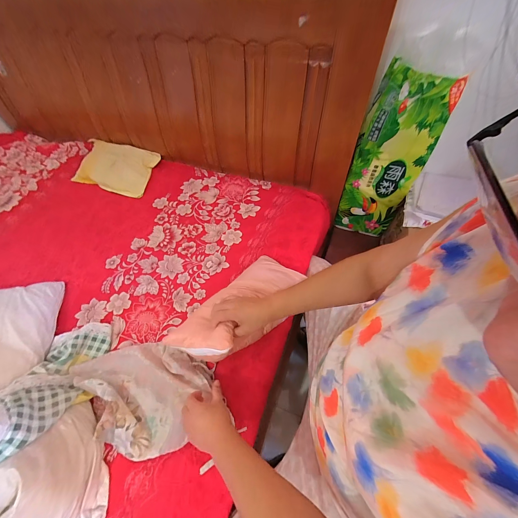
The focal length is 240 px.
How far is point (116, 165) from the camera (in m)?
1.05
